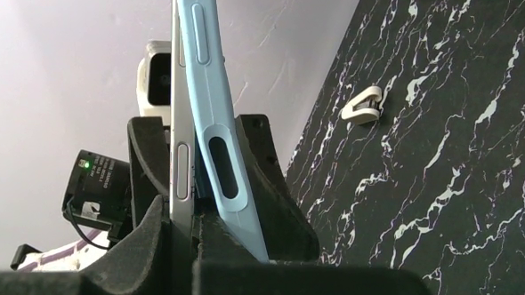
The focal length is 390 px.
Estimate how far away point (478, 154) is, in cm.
39.4
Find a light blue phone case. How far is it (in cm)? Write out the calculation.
Position in the image: (209, 93)
Edge pixels: (191, 107), (230, 100)
Span in the image = sqrt((230 - 191)^2 + (107 - 100)^2) = 40 px
True span ≈ 1.2 cm
Distance = focal length * true span / span in the image = 390 * 1.2 / 40 = 11.7 cm
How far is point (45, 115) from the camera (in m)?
0.728
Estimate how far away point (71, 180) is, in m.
0.309
